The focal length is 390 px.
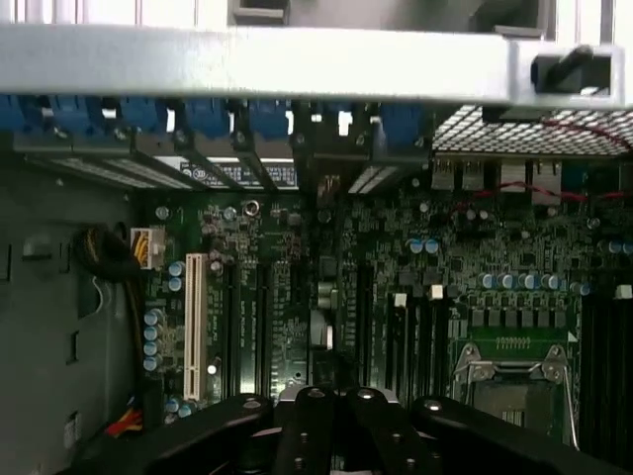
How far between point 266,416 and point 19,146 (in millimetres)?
122

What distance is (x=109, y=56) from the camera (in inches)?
3.56

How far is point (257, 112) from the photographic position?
0.12m

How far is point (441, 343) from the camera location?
24.2 centimetres

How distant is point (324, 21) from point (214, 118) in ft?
0.59

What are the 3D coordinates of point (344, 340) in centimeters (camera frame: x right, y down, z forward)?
(1.8, 6.1, 24.1)

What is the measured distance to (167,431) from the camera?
8.7 centimetres

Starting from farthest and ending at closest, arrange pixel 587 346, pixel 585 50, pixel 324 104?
1. pixel 587 346
2. pixel 324 104
3. pixel 585 50

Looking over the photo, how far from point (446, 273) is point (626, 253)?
115mm

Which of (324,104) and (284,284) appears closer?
(324,104)

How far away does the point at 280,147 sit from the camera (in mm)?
137

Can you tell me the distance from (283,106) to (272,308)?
146 mm

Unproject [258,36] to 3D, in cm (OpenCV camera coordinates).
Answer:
(-1.3, -4.9, 9.1)

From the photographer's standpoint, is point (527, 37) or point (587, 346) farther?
point (587, 346)

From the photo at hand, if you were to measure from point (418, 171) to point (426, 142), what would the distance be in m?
0.10

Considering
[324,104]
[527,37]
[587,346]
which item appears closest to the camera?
[324,104]

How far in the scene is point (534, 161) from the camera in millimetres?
214

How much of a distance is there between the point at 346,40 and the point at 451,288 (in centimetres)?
18.2

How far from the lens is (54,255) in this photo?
0.548ft

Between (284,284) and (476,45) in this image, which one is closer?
(476,45)

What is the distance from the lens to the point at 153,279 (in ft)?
0.79

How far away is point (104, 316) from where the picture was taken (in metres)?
0.21

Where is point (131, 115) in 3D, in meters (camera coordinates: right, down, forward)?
(-0.058, -0.040, 0.122)
